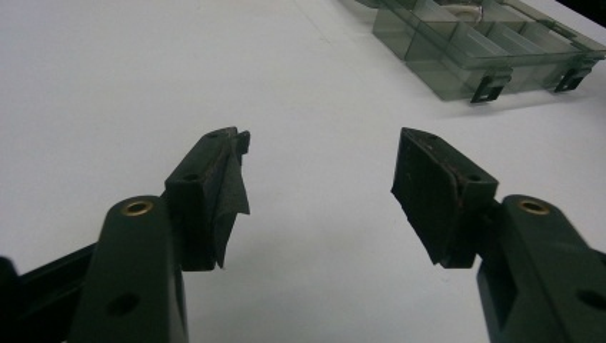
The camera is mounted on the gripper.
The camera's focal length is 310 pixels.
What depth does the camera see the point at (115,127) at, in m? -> about 0.181 meters
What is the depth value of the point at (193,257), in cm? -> about 8.4 centimeters
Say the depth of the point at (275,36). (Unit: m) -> about 0.292 meters
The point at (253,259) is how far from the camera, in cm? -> about 14.4 centimeters
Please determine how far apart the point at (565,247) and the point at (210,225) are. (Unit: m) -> about 0.079 meters
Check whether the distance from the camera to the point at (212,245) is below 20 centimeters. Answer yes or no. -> yes
